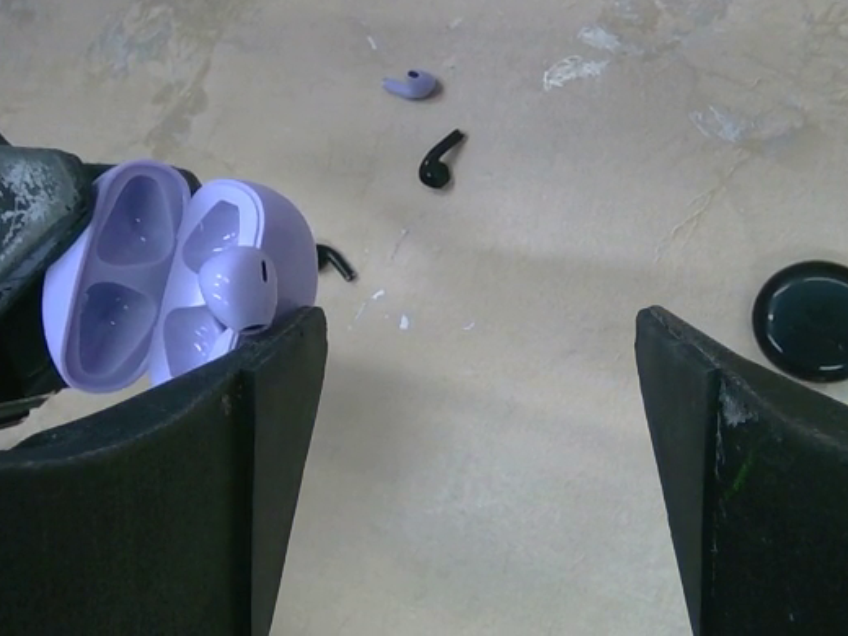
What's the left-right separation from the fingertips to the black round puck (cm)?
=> right: 13.3
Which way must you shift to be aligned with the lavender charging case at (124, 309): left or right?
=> left
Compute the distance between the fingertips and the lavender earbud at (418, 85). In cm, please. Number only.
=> 21.3
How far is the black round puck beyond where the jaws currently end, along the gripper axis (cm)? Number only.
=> 5.5
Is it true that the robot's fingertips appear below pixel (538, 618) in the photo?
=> no
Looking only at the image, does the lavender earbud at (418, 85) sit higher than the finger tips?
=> yes
